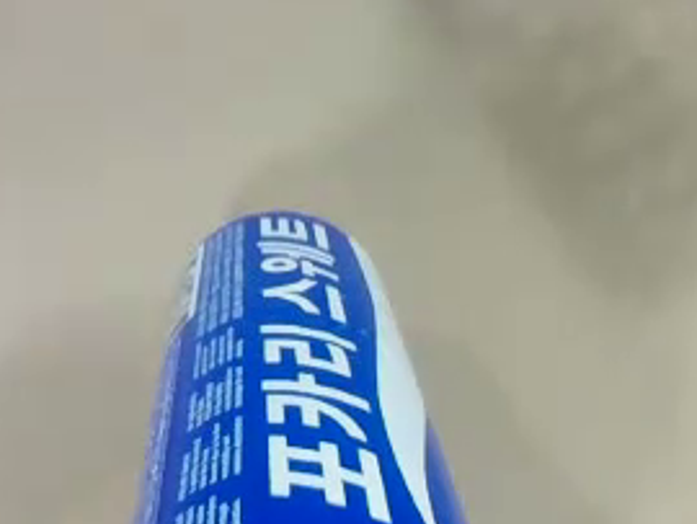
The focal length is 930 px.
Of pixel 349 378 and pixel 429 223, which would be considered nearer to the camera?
pixel 349 378

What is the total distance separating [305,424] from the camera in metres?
0.125

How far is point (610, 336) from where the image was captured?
286 mm

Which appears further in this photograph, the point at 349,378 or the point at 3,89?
the point at 3,89

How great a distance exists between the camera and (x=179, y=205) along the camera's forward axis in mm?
279

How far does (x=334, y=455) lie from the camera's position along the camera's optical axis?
0.119m

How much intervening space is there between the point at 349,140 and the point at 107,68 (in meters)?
0.076

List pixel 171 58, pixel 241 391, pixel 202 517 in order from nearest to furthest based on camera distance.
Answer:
pixel 202 517, pixel 241 391, pixel 171 58

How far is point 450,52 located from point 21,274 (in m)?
0.149

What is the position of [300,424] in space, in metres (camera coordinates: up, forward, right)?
(-0.022, 0.125, -0.006)

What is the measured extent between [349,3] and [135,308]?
0.372 feet

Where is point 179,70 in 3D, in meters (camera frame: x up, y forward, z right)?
(0.058, 0.272, -0.050)

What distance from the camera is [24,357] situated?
286mm

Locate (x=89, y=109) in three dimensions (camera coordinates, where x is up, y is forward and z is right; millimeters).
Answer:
(47, 274, -78)

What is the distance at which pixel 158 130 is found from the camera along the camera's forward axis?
275 millimetres

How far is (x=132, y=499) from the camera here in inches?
11.60

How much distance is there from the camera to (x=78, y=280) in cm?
28.2

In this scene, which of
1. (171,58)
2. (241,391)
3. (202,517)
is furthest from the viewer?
(171,58)

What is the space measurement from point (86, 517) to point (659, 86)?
0.232 metres

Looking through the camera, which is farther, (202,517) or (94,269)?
(94,269)

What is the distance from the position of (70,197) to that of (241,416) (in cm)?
17.1

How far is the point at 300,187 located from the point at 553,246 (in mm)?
79

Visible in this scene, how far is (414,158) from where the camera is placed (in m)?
0.277
